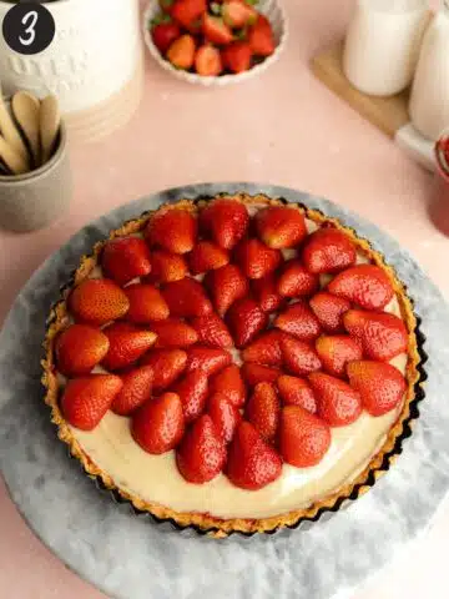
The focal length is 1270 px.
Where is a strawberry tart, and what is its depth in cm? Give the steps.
Location: (233, 362)
Edges: (46, 358), (417, 366)
Span in pixels = √((417 - 46)² + (366 - 358)²) = 371 px
Actual span ≈ 24.3 cm
Distance = focal length × actual span / span in pixels = 1270 × 24.3 / 371 = 83.2 cm
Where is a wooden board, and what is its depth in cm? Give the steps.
Location: (357, 100)
Edges: (314, 58), (403, 125)
Span in pixels = √((403 - 314)² + (125 - 58)²) = 111 px
Actual span ≈ 9.3 cm
Distance = focal length × actual span / span in pixels = 1270 × 9.3 / 111 = 106.4 cm
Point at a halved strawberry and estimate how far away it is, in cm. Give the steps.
Location: (251, 459)
Edges: (241, 422), (261, 488)
Span in pixels = √((261 - 241)² + (488 - 422)²) = 69 px
Actual span ≈ 4.3 cm
Distance = focal length × actual span / span in pixels = 1270 × 4.3 / 69 = 79.1 cm
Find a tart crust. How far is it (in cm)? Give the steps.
Location: (241, 523)
Edges: (43, 366), (417, 411)
Span in pixels = √((417 - 43)² + (411 - 366)²) = 377 px
Actual span ≈ 24.3 cm
Distance = focal length × actual span / span in pixels = 1270 × 24.3 / 377 = 81.9 cm
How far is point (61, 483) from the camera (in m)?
0.85
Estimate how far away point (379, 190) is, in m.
1.02
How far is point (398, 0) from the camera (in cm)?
98.8
